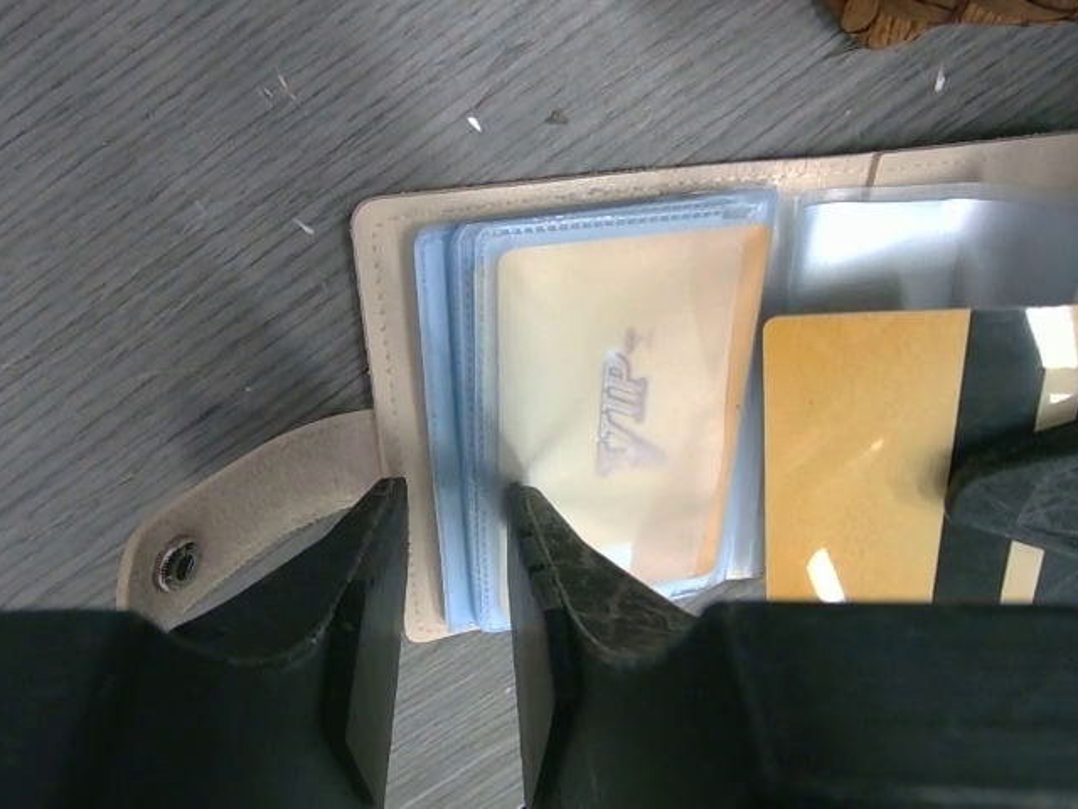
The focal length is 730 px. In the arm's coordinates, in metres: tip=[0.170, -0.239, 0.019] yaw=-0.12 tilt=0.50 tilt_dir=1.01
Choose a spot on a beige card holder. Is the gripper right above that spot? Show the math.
Beige card holder: pixel (305, 476)
Going straight down, the gripper lands at: (449, 493)
Gap right in the image ≈ -0.029 m
Gap up in the image ≈ 0.006 m
Image right, in the arm's axes = (cos(yaw), sin(yaw)) = (cos(-0.12), sin(-0.12)) = (0.993, -0.120)
Image up, in the arm's axes = (-sin(yaw), cos(yaw)) = (0.120, 0.993)
Move = gap right * image right + gap up * image up = -0.029 * (0.993, -0.120) + 0.006 * (0.120, 0.993) = (-0.028, 0.009) m
Target = tip + move = (0.170, -0.239) + (-0.028, 0.009) = (0.142, -0.230) m
Distance to move = sqrt((-0.028)^2 + 0.009^2) = 0.029 m
Lined up (within 0.02 m)? 0.029 >= 0.02, so no
